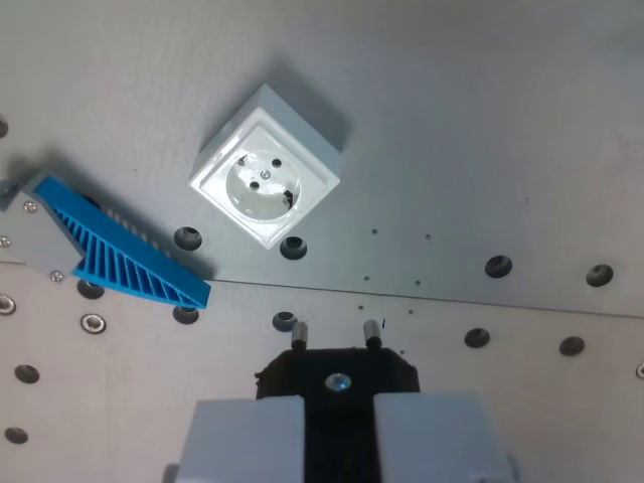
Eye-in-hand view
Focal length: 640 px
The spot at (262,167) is 0.032 m above the tabletop.
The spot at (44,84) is 0.000 m above the tabletop.
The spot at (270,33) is 0.000 m above the tabletop.
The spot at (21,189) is 0.035 m above the tabletop.
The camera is 0.358 m above the tabletop.
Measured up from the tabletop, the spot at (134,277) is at 0.028 m.
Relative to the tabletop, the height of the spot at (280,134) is 0.046 m.
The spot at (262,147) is 0.047 m above the tabletop.
